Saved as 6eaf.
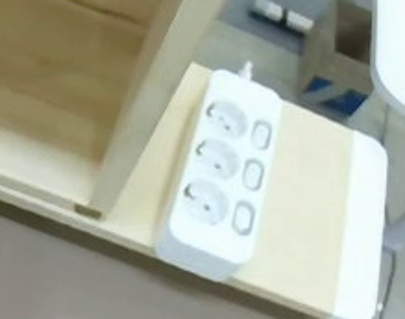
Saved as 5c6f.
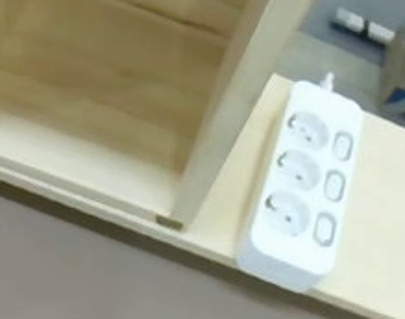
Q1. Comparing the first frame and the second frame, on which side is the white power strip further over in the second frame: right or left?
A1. Right

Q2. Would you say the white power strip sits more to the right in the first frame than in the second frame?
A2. No

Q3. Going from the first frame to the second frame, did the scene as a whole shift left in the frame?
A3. No

